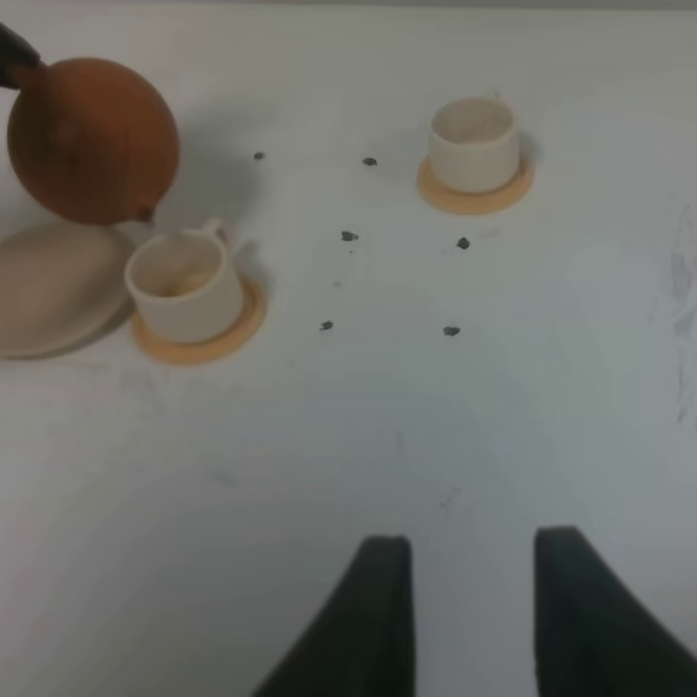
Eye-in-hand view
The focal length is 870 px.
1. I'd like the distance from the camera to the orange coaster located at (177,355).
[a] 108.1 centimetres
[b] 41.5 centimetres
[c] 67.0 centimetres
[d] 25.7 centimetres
b
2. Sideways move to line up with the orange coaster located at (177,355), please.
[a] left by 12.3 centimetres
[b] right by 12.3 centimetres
a
